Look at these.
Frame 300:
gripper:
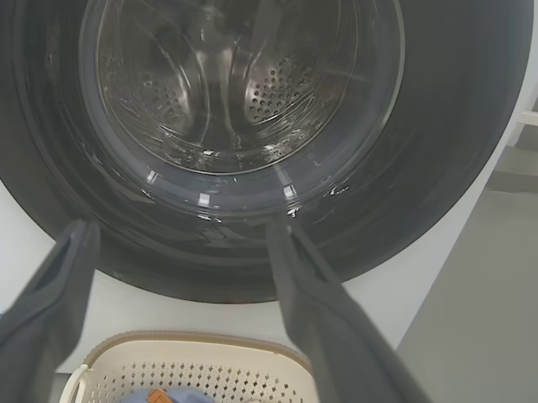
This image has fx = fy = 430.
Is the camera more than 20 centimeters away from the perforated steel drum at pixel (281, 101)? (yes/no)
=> Yes
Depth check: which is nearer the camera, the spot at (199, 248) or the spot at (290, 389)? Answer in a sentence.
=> Pretty sure it's the spot at (199, 248).
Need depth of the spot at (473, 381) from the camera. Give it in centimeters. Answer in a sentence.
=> I'd estimate 76.5 centimeters.
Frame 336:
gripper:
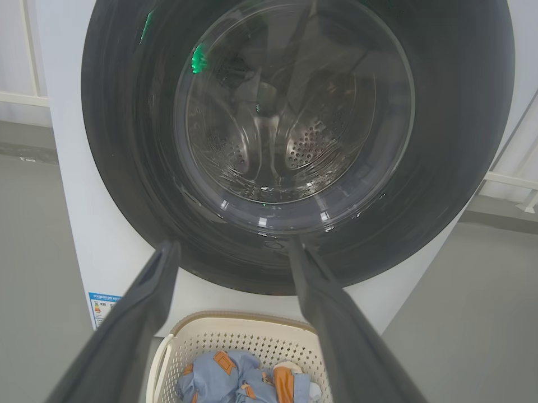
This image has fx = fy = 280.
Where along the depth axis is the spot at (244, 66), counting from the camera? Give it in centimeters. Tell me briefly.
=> 31.9 centimeters from the camera.
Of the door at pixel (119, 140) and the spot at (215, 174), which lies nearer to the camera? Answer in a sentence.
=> The door at pixel (119, 140) is closer.
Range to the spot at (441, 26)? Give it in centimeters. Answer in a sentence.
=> The depth is 27.0 centimeters.
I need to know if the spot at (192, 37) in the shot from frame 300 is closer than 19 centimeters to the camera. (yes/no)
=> No
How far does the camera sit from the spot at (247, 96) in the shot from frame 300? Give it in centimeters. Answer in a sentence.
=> It's about 42.2 centimeters away.
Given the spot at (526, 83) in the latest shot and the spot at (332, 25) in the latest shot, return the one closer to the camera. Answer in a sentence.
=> The closer one is the spot at (332, 25) in the latest shot.
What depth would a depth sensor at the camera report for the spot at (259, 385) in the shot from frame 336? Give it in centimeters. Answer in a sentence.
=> It's roughly 44.8 centimeters from the lens.
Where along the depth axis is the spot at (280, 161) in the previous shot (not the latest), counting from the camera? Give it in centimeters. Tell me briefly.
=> Depth: 46.0 centimeters.
